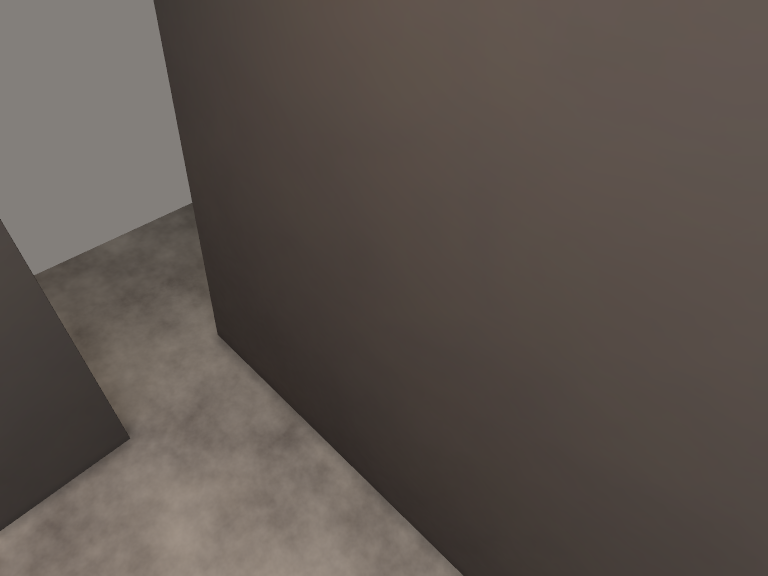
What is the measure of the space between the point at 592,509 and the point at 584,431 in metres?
0.210

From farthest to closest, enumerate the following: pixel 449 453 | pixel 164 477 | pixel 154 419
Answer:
pixel 154 419, pixel 164 477, pixel 449 453

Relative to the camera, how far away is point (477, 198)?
736 mm

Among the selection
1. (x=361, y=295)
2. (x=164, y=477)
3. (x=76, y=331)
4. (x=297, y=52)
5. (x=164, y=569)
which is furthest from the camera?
(x=76, y=331)

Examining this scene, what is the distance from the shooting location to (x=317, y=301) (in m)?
1.255

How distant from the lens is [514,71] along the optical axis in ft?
1.958

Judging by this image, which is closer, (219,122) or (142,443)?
(219,122)

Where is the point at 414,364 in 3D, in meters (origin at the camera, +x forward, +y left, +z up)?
(1.097, -0.069, -0.173)

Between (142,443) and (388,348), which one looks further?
(142,443)

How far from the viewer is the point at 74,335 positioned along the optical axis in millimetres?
1897

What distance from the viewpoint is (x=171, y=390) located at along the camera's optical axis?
1810 millimetres

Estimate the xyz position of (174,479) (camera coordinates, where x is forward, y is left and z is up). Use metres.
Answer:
(1.610, 0.696, -0.637)

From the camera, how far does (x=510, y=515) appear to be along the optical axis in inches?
45.52

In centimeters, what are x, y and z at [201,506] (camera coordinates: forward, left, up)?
(156.9, 59.1, -70.8)

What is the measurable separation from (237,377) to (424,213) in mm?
1322

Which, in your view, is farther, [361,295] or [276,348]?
[276,348]

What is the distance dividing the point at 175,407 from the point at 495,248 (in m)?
1.463

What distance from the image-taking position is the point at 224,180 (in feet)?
4.121

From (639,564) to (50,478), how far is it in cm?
160.3

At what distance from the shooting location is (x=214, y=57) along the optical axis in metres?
1.006

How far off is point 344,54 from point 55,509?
1605mm

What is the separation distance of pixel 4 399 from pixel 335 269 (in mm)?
868

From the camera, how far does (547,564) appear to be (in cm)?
115.8
